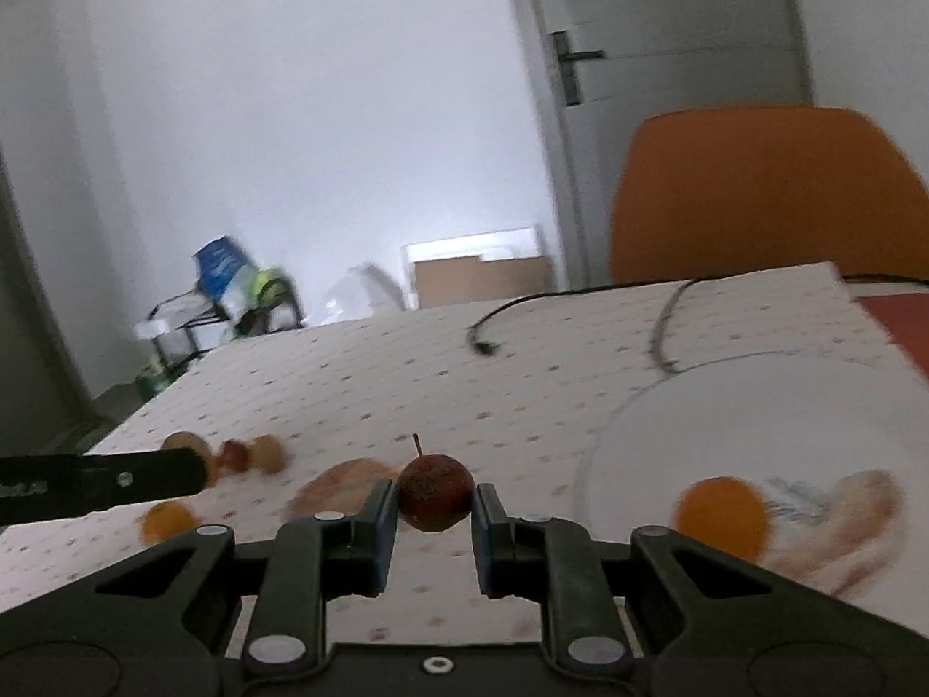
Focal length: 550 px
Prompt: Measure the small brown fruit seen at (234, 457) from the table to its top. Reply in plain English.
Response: In this pose, the height of the small brown fruit seen at (234, 457) is 1.9 centimetres.

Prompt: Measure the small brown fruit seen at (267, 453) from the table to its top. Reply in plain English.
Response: The small brown fruit seen at (267, 453) rises 1.9 centimetres from the table.

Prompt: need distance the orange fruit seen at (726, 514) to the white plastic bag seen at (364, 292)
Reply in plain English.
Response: Between the orange fruit seen at (726, 514) and the white plastic bag seen at (364, 292), the distance is 162.4 centimetres.

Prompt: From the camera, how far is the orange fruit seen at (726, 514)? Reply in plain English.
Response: The depth of the orange fruit seen at (726, 514) is 19.1 centimetres.

